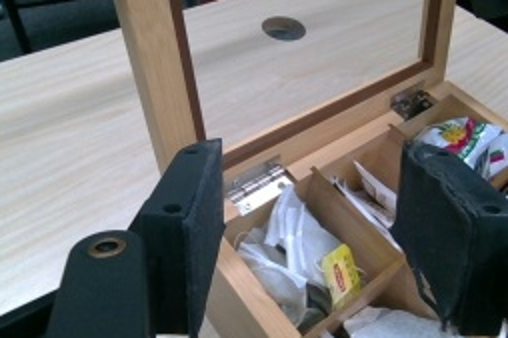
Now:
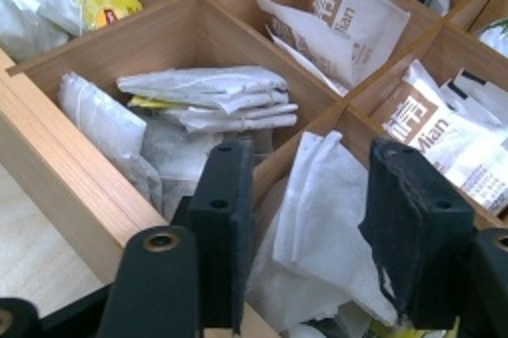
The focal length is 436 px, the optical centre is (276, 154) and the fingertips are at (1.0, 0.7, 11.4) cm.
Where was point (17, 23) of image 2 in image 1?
[289, 289]
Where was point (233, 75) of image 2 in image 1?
out of view
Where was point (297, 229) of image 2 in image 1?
out of view
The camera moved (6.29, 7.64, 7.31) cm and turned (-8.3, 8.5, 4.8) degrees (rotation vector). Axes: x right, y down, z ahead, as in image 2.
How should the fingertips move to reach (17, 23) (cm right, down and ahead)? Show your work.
Match in image 1: (289, 289)
Lens distortion: small
Corrected for the turn = (289, 289) rotated by (8.3, -8.5, -4.8) degrees = (233, 224)
Disparity in x = 233 - 17 = 216 px
Pixels from centre = 233 - 276 = -43 px
Depth = (focal length * move right - pixels from centre * move ahead) / disparity = (436 * 6.29 - (-43) * 7.31) / 216 = (2742.44 - (-314.33)) / 216 = 3056.77 / 216 = 14.2 cm
Right of the camera = (x - centre x) * depth / focal length = (17 - 276) * 14.2 / 436 = -8.4 cm
Down from the camera = (y - centre y) * depth / focal length = (23 - 154) * 14.2 / 436 = -4.3 cm
From the fingertips = (right, down, depth) - fingertips = (-8.4, -4.3, 14.2) - (1.0, 0.7, 11.4) = (-9.4, -5.0, 2.8) cm
Is that point where the fingertips would close? no
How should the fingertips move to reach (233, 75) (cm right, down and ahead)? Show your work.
Match in image 1: out of view, so can't triangulate
Depth by eye ~ 12.6 cm
Right of the camera = (x - centre x) * depth / focal length = (233 - 276) * 12.6 / 436 = -1.2 cm
Down from the camera = (y - centre y) * depth / focal length = (75 - 154) * 12.6 / 436 = -2.3 cm
From the fingertips = (right, down, depth) - fingertips = (-1.2, -2.3, 12.6) - (1.0, 0.7, 11.4) = (-2.2, -3.0, 1.2) cm
Is that point where the fingertips would close? no
